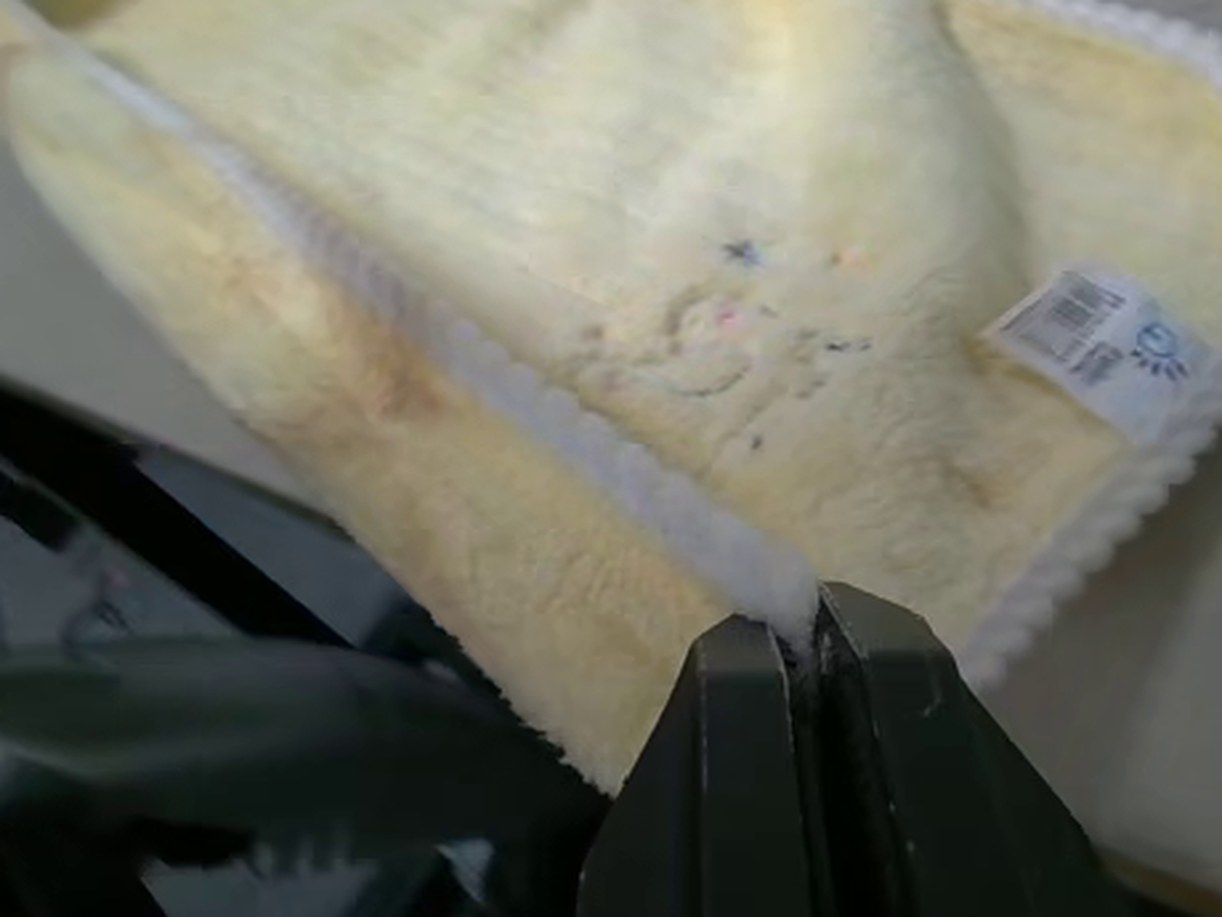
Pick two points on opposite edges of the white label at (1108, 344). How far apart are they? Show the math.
True size ~ 2.6 cm
Opposite edges: (1037, 293), (1186, 399)
Size in the image = sqrt((1186 - 1037)**2 + (399 - 293)**2) = 183 px
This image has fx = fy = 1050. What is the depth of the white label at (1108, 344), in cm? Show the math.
Distance from the camera = focal length * true size / size in the image = 1050 * 2.6 / 183 = 14.9 cm
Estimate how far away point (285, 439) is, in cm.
16.9
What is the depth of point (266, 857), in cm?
49.3
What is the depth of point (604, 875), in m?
0.064
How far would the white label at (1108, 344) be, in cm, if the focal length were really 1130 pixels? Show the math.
Distance from the camera = focal length * true size / size in the image = 1130 * 2.6 / 183 = 16.1 cm
